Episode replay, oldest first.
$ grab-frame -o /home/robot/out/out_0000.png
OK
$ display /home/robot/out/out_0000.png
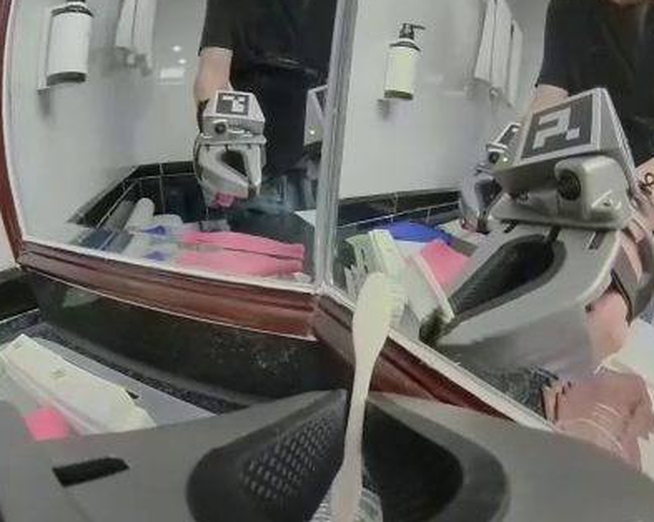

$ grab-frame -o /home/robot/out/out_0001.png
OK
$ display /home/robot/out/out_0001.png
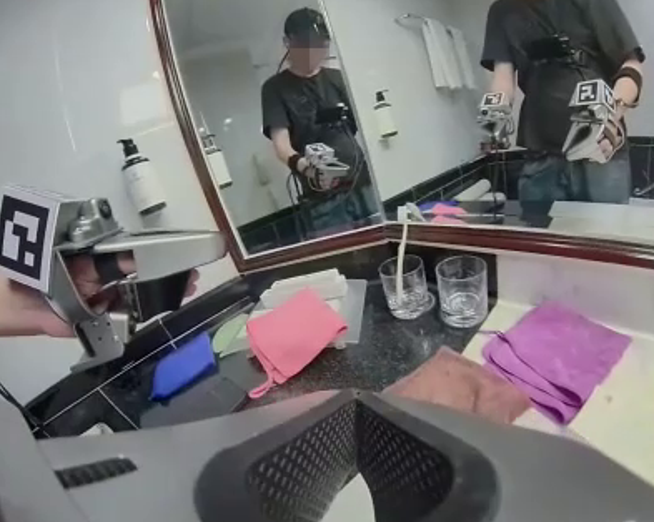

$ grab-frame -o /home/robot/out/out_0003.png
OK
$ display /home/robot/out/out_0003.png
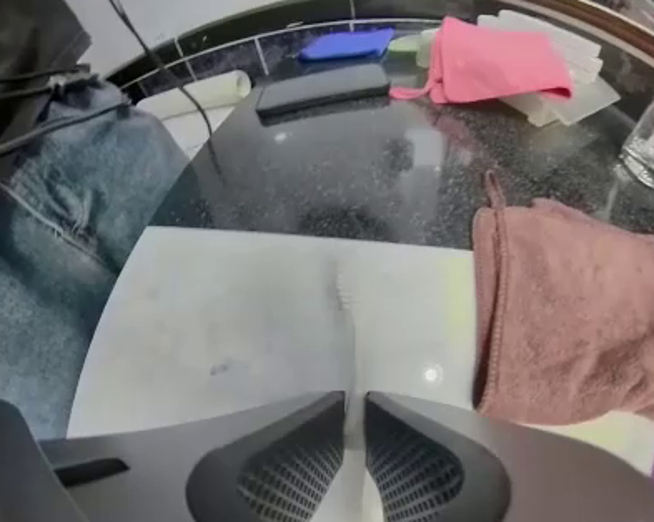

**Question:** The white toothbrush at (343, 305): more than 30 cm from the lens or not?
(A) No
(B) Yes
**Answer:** A

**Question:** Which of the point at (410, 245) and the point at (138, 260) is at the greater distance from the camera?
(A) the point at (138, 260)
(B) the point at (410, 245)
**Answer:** A

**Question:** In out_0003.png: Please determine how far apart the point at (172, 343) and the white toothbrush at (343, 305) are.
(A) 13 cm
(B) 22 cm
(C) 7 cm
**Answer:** A

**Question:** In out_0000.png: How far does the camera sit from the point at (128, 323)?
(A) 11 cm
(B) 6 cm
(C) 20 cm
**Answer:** C

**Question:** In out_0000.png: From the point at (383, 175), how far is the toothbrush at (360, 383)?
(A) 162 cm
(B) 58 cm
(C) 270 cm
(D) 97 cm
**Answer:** B

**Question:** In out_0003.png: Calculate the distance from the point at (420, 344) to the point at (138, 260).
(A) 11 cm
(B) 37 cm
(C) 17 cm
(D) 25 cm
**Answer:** D

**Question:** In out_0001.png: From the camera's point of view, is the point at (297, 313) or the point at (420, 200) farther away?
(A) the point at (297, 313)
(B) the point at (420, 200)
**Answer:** B

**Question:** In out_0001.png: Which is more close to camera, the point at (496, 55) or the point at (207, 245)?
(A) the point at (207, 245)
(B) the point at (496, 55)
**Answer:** A

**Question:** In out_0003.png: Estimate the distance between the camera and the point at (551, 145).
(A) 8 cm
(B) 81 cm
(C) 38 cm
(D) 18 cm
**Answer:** D

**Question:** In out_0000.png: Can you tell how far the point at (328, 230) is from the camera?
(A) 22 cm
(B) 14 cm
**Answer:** B

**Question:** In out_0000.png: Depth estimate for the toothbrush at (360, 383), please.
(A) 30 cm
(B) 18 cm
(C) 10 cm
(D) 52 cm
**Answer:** C

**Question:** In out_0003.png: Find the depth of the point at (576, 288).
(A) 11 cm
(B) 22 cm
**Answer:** A

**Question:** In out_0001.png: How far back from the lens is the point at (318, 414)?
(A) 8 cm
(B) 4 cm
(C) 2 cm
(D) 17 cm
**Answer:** A

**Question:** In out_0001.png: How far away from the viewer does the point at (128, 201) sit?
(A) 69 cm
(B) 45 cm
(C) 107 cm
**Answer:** B

